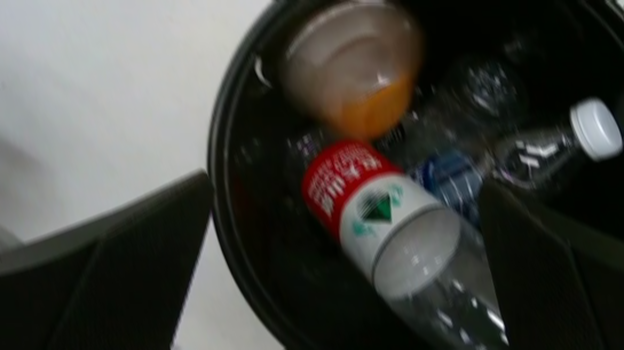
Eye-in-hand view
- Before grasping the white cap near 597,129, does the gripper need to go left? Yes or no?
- No.
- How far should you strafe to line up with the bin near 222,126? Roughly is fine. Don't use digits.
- Seven centimetres to the left.
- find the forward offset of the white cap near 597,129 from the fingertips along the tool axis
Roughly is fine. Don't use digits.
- Seven centimetres.
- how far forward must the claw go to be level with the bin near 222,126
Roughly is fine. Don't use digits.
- Six centimetres.
